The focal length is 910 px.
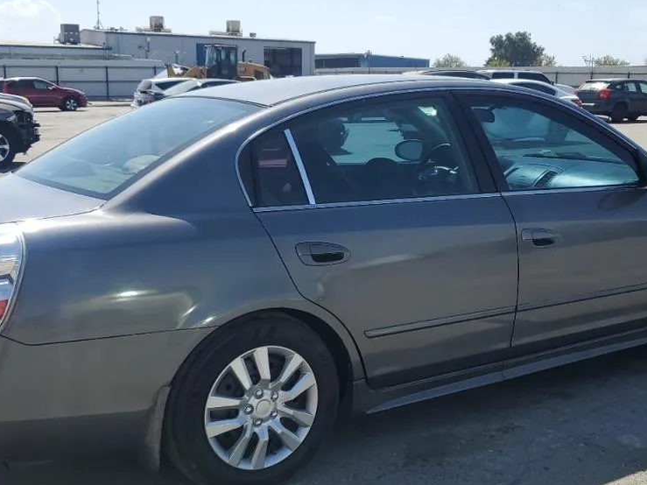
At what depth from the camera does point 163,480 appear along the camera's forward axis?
11.9ft

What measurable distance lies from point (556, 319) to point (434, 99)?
1.17m

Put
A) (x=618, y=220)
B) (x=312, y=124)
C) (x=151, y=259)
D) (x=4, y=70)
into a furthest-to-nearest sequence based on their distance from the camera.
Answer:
(x=4, y=70), (x=618, y=220), (x=312, y=124), (x=151, y=259)

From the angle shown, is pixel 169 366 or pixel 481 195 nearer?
pixel 169 366

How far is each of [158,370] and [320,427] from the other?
0.77m

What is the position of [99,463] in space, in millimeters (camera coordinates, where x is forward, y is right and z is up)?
(3779, -933, -920)

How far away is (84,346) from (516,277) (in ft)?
6.39

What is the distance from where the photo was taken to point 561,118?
4479 millimetres

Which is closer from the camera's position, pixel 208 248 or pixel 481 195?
pixel 208 248

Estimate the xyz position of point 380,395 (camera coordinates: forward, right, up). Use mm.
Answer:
(3784, 238, -638)

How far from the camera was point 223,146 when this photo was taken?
3.54 metres

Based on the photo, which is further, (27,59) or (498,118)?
(27,59)

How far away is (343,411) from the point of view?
12.5 feet

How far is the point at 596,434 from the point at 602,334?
0.64 metres

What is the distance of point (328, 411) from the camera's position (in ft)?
11.9

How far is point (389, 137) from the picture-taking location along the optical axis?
400 centimetres

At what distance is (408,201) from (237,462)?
51.0 inches

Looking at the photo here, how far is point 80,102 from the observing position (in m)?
41.6

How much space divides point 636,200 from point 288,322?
2.09 metres

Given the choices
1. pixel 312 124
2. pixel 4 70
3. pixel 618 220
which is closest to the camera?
pixel 312 124

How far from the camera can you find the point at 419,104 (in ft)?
13.5

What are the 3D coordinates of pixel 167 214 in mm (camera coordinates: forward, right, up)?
(3316, -561, 101)

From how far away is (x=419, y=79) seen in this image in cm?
427
